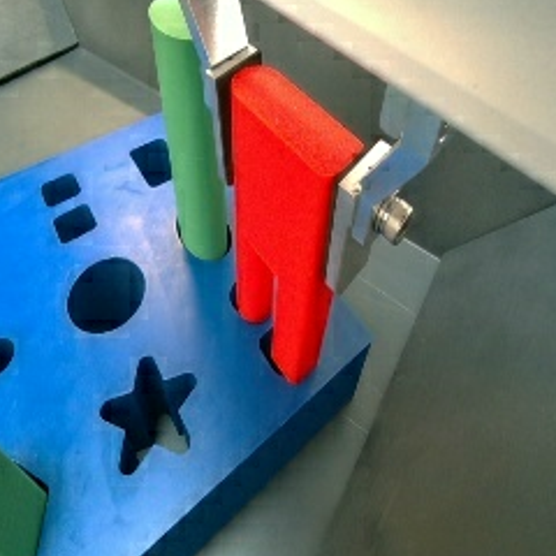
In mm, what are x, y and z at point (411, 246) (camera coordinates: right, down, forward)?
(114, -20, 310)

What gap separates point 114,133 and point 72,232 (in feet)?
0.248

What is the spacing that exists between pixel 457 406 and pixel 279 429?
3.66 inches

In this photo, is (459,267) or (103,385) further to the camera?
(459,267)

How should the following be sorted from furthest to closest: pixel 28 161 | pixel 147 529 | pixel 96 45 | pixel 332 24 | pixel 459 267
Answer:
1. pixel 96 45
2. pixel 28 161
3. pixel 459 267
4. pixel 147 529
5. pixel 332 24

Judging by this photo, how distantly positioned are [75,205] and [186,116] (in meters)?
0.122

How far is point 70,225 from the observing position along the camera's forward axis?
244 millimetres

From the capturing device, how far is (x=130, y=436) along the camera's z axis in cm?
19.6

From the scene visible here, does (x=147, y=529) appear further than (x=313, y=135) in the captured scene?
Yes

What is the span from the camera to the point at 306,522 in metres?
0.196

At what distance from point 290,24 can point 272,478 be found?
10.56 inches

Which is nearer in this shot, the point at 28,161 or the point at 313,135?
the point at 313,135

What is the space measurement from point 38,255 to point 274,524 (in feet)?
0.605

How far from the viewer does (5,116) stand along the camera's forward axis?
0.381m

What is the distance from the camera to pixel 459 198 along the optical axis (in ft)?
0.918

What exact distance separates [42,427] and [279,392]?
0.112 m

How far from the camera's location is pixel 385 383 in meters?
0.242

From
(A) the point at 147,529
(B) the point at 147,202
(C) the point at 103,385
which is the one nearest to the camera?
(A) the point at 147,529

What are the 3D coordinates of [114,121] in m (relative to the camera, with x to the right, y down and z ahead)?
(-0.176, -0.127, 0.386)

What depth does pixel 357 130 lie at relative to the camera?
0.306 m

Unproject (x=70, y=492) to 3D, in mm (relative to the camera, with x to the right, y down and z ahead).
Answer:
(-89, 69, 151)

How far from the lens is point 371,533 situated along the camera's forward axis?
169 mm

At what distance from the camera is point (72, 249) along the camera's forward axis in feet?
0.729
